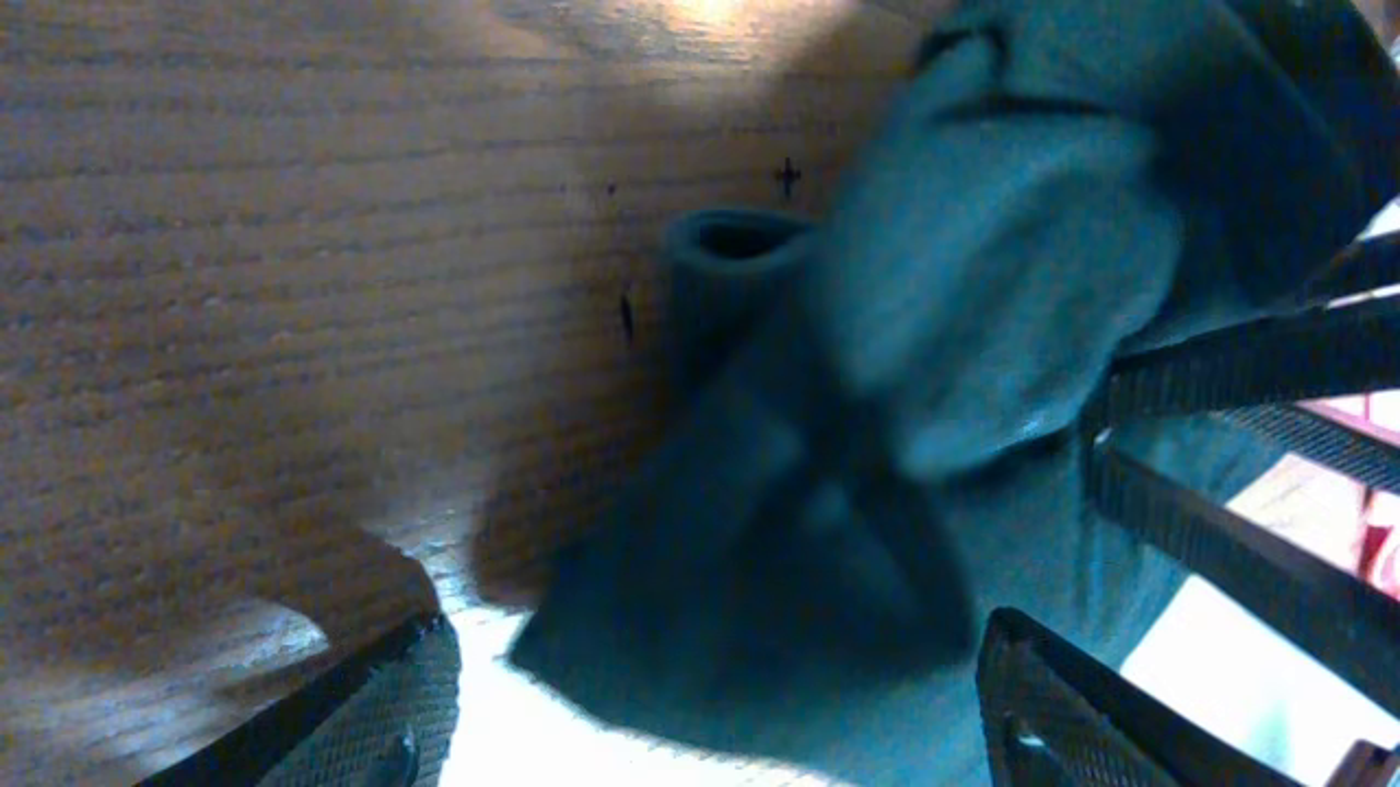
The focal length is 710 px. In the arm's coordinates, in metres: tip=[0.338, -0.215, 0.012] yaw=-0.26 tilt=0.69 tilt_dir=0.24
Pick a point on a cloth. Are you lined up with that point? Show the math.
Cloth: at (1062, 228)
Where the gripper would land if lowered straight down: (643, 608)
Gap right in the picture ≈ 0.067 m
Gap up in the picture ≈ 0.058 m
Picture right, in the arm's axes = (cos(yaw), sin(yaw)) = (cos(-0.26), sin(-0.26)) = (0.966, -0.257)
Picture up, in the arm's axes = (-sin(yaw), cos(yaw)) = (0.257, 0.966)
Move = gap right × picture right + gap up × picture up = 0.067 × (0.966, -0.257) + 0.058 × (0.257, 0.966) = (0.080, 0.039) m
New position = tip + move = (0.338, -0.215) + (0.080, 0.039) = (0.418, -0.176) m
Length of the move = √(0.080² + 0.039²) = 0.089 m
Lined up (within 0.02 m)? 0.089 ≥ 0.02, so no
